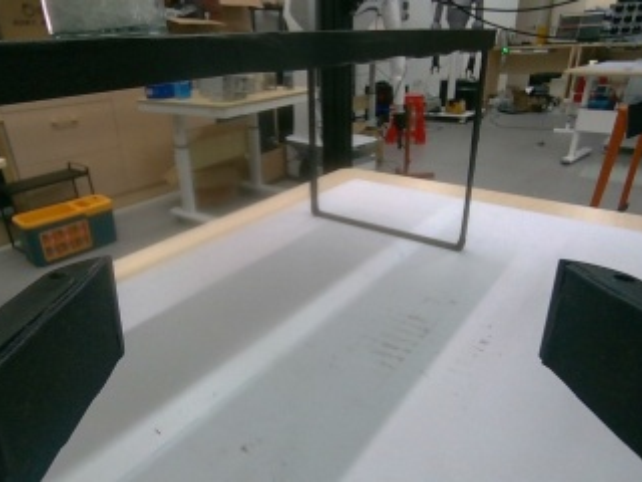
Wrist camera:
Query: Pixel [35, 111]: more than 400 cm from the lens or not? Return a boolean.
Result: False
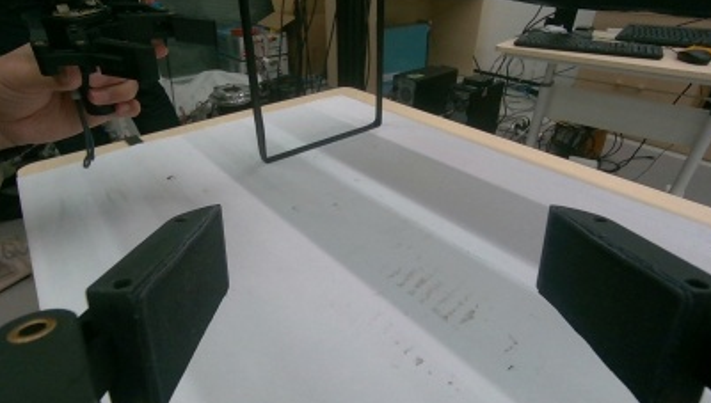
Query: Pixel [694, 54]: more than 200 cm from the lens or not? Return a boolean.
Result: False
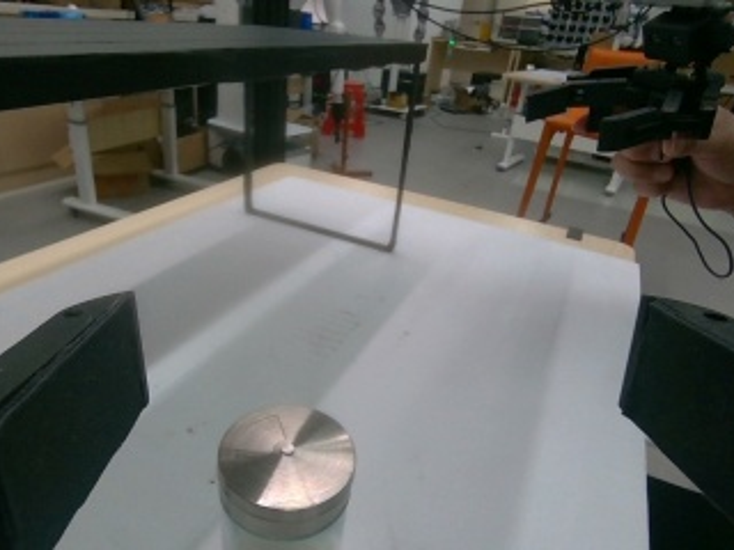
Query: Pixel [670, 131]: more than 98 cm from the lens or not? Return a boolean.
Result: False
